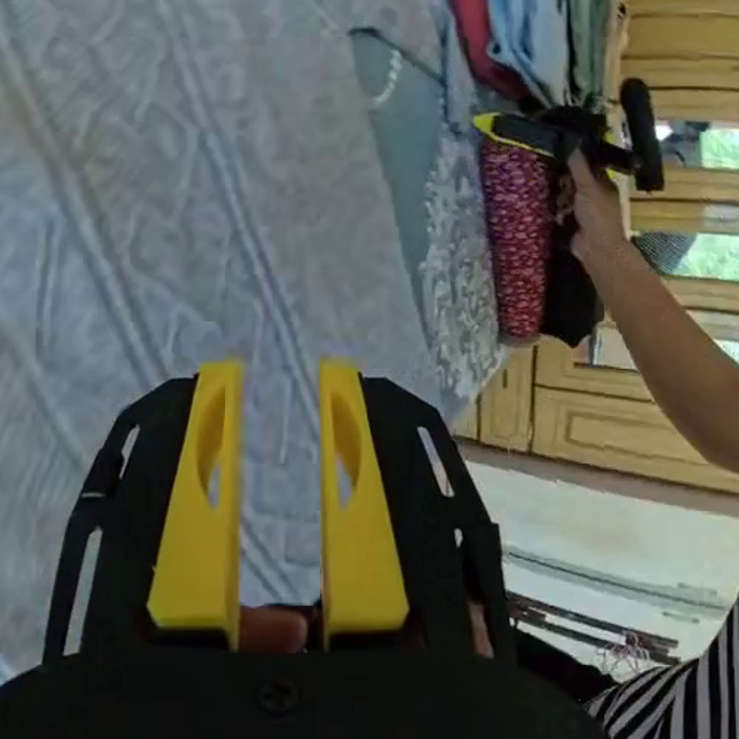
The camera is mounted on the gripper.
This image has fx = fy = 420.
Question: What is the direct line distance between point (104,296) and point (245,726)? Use cm. Round it. Use a full sentence.
Answer: Taking depth into account, point (104,296) and point (245,726) are 20 centimeters apart.

Question: Note to self: check how much farther point (573,410) is from the camera than point (104,296). Use cm. Round it. Use a full sentence.
Answer: Seen from the camera, point (573,410) lies further off than point (104,296) by about 166 centimeters.

Question: Please tell me whether point (245,726) or point (74,43) is farther from the camera. Use a full sentence.
Answer: From the camera's viewpoint, the farther of point (245,726) and point (74,43) is point (74,43).

